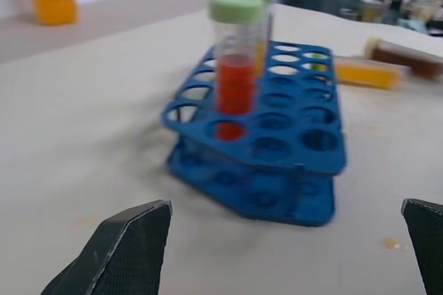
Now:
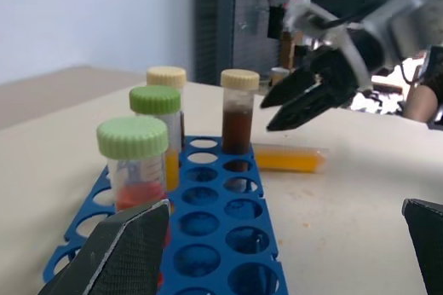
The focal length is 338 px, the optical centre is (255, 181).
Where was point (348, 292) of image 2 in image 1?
[401, 178]
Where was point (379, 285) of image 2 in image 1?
[432, 178]
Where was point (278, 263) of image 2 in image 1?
[340, 133]
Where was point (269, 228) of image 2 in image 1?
[338, 110]
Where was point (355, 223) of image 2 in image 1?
[421, 133]
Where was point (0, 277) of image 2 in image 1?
[123, 129]
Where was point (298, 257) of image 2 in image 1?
[360, 149]
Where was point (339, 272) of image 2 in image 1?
[396, 164]
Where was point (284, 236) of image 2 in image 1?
[350, 133]
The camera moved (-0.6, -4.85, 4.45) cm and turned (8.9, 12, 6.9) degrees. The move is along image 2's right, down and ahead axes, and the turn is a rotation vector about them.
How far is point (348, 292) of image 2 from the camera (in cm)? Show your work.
Match in image 1: (401, 178)
Lens distortion: small
Without the rotation = (401, 178) rotated by (-8.9, -12, -6.9) degrees = (325, 217)
Shift in y = 217 - 292 = -75 px
Pixels from centre = 217 - 181 = 36 px
Depth = (focal length * move down - pixels from centre * move ahead) / shift = (338 * (-4.85) - 36 * 4.45) / (-75) = (-1639.3 - 160.2) / (-75) = -1799.5 / (-75) = 24.0 cm
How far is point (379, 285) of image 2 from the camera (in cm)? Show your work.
Match in image 1: (432, 178)
Lens distortion: small
Without the rotation = (432, 178) rotated by (-8.9, -12, -6.9) degrees = (352, 213)
Shift in y = 213 - 285 = -72 px
Pixels from centre = 213 - 181 = 32 px
Depth = (focal length * move down - pixels from centre * move ahead) / shift = (338 * (-4.85) - 32 * 4.45) / (-72) = (-1639.3 - 142.4) / (-72) = -1781.7 / (-72) = 24.7 cm
